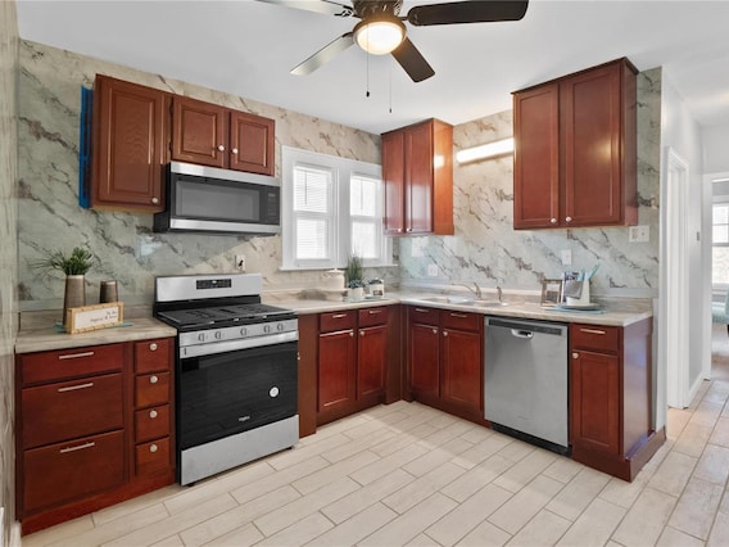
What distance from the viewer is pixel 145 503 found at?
223 cm

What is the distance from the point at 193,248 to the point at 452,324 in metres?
2.12

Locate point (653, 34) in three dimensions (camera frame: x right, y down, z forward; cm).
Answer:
(172, -142, 239)

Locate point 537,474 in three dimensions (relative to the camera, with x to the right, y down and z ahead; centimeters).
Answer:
(106, 124, 249)

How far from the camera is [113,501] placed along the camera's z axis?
2214 millimetres

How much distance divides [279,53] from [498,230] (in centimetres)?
236

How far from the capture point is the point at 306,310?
9.82 feet

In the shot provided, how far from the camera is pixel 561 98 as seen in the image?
2979 millimetres

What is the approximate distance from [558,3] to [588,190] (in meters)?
1.26

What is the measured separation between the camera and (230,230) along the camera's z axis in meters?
2.92

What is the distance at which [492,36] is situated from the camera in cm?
242

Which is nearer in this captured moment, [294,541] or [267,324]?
[294,541]

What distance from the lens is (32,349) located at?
1936mm

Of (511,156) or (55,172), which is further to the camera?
(511,156)

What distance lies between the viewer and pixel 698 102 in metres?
3.44

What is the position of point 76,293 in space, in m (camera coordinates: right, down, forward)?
(-1.65, 0.11, 2.36)

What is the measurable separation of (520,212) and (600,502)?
204 cm

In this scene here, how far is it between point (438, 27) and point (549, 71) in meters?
1.04

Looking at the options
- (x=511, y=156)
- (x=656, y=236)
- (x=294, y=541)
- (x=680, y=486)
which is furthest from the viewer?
(x=511, y=156)

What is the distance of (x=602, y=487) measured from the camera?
7.70ft

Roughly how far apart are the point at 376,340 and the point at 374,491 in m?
1.37

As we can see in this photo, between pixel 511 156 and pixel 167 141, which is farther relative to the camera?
pixel 511 156

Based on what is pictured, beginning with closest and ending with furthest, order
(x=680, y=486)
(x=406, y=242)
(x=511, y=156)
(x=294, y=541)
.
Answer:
(x=294, y=541), (x=680, y=486), (x=511, y=156), (x=406, y=242)
